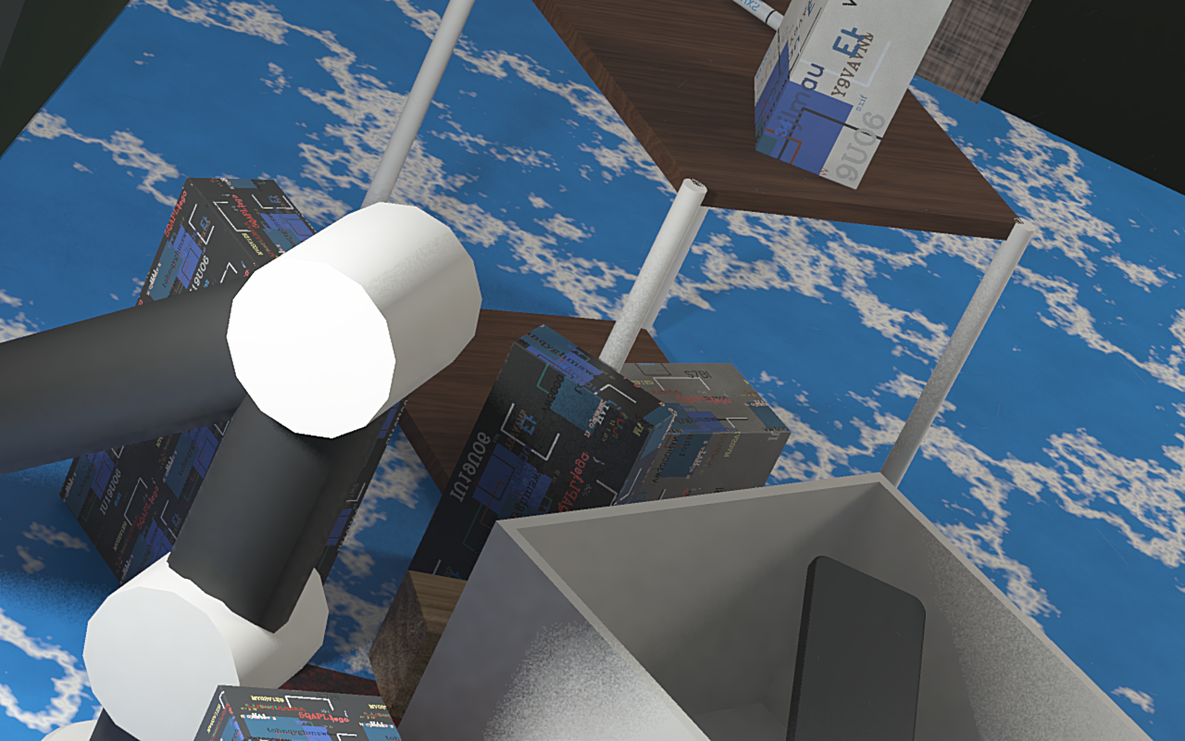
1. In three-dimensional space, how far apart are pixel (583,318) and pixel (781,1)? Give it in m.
0.28 m
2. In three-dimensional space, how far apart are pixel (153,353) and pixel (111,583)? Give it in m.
0.33 m
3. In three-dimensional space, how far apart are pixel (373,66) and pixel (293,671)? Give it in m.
0.96 m
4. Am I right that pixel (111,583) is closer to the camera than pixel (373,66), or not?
yes
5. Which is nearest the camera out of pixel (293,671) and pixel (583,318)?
pixel (293,671)
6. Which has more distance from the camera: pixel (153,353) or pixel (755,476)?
pixel (755,476)
